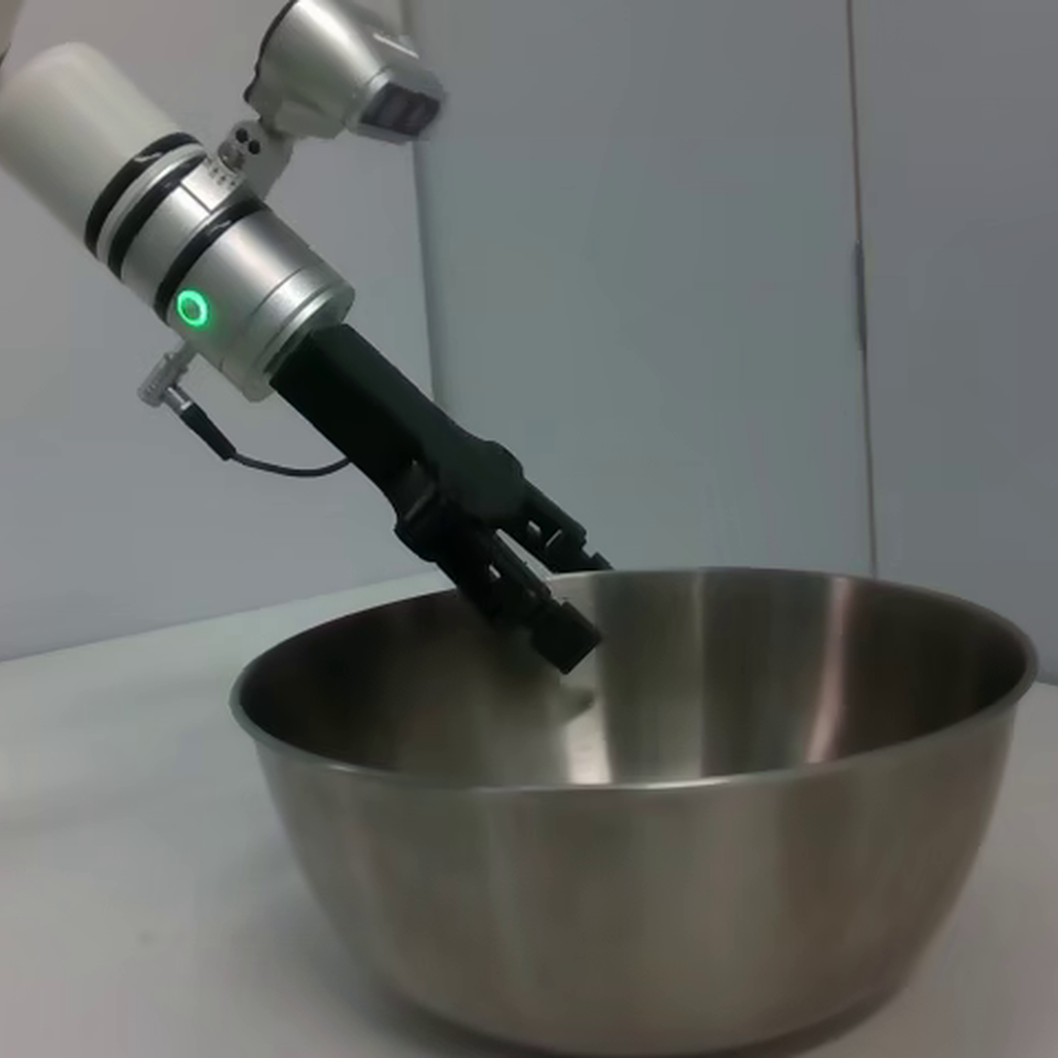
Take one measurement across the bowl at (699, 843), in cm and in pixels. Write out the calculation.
True span ≈ 16.9 cm
Opposite edges: (285, 827), (992, 800)
Span in the image = √((992 - 285)² + (827 - 800)²) = 708 px
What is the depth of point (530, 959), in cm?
30.4
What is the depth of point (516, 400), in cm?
90.6
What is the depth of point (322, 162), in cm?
91.4
